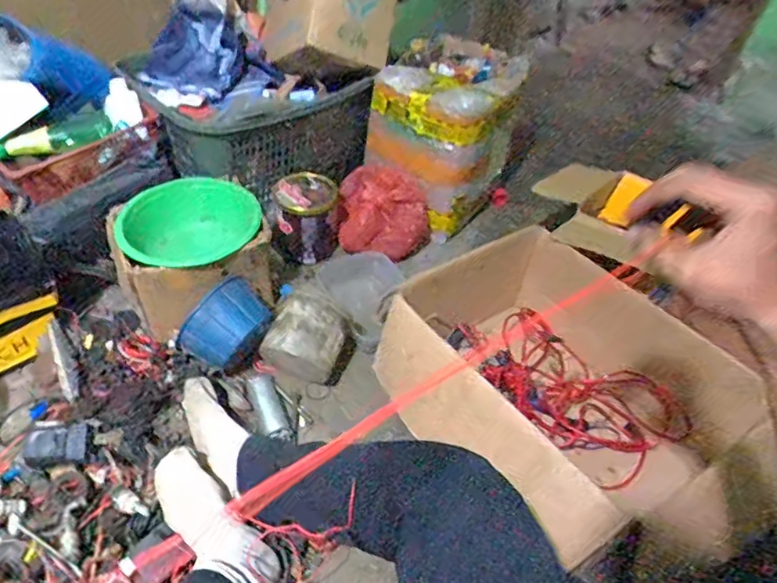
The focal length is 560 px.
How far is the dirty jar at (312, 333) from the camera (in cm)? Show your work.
Edge pixels: (316, 285), (278, 374)
Real size ≈ 18.2 cm
Apparent size = √((316 - 278)² + (374 - 285)²) = 97 px
Distance from the camera = focal length × real size / apparent size = 560 × 18.2 / 97 = 105.1 cm
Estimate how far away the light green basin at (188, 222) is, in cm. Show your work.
Edge pixels: (114, 222), (262, 222)
Real size ≈ 29.2 cm
Apparent size = 262 - 114 = 148 px
Distance from the camera = focal length × real size / apparent size = 560 × 29.2 / 148 = 110.5 cm
